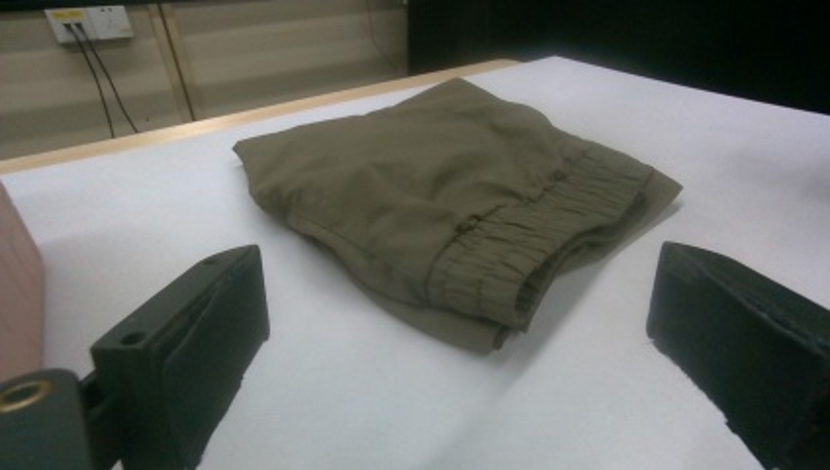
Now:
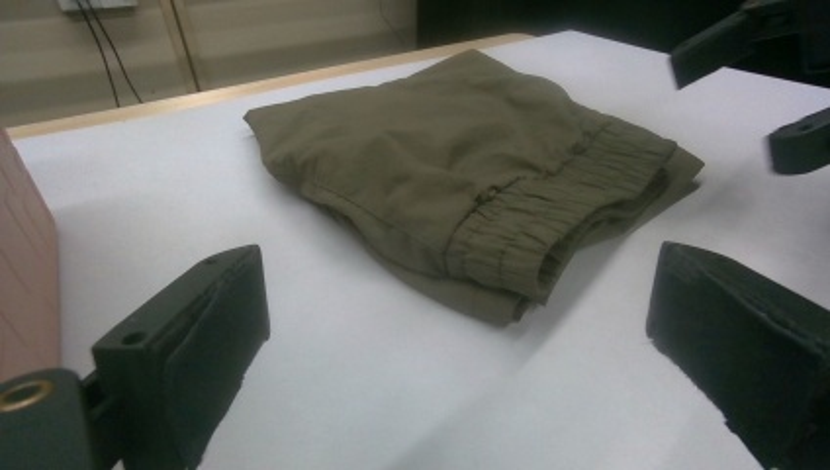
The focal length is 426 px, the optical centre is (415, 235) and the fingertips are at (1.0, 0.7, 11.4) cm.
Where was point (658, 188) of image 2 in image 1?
[638, 212]
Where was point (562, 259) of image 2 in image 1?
[541, 287]
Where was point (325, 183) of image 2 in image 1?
[310, 214]
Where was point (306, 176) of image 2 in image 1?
[292, 207]
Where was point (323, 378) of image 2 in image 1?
[307, 409]
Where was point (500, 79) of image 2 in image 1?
[484, 107]
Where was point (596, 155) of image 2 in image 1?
[576, 181]
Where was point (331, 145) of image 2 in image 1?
[316, 177]
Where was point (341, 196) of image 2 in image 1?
[325, 228]
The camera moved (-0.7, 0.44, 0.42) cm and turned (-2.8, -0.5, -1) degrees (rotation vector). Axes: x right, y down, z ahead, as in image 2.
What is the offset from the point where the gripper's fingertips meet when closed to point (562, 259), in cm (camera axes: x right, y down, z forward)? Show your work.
Match in image 1: (541, 287)
Lens distortion: small
With the camera's turn undone = (541, 287) rotated by (2.8, 0.5, 1) degrees = (544, 268)
Shift in x = 544 - 562 = -18 px
Pixels from centre = 544 - 415 = 129 px
Depth = (focal length × move right - pixels from centre × move ahead) / shift = (426 × (-0.7) - 129 × 0.42) / (-18) = (-298.2 - 54.18) / (-18) = -352.38 / (-18) = 19.6 cm
Right of the camera = (x - centre x) × depth / focal length = (562 - 415) × 19.6 / 426 = 6.8 cm
Down from the camera = (y - centre y) × depth / focal length = (259 - 235) × 19.6 / 426 = 1.1 cm
Offset = (right, down, depth) - fingertips = (6.8, 1.1, 19.6) - (1.0, 0.7, 11.4) = (5.8, 0.4, 8.2) cm
Is that point where the fingertips would close? no
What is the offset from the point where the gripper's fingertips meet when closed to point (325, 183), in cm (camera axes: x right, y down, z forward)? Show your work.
Match in image 1: (310, 214)
Lens distortion: small
With the camera's turn undone = (310, 214) rotated by (2.8, 0.5, 1) degrees = (314, 191)
Shift in x = 314 - 325 = -11 px
Pixels from centre = 314 - 415 = -101 px
Depth = (focal length × move right - pixels from centre × move ahead) / shift = (426 × (-0.7) - (-101) × 0.42) / (-11) = (-298.2 - (-42.42)) / (-11) = -255.78 / (-11) = 23.3 cm
Right of the camera = (x - centre x) × depth / focal length = (325 - 415) × 23.3 / 426 = -4.9 cm
Down from the camera = (y - centre y) × depth / focal length = (183 - 235) × 23.3 / 426 = -2.8 cm
Offset = (right, down, depth) - fingertips = (-4.9, -2.8, 23.3) - (1.0, 0.7, 11.4) = (-5.9, -3.5, 11.9) cm
Is that point where the fingertips would close? no
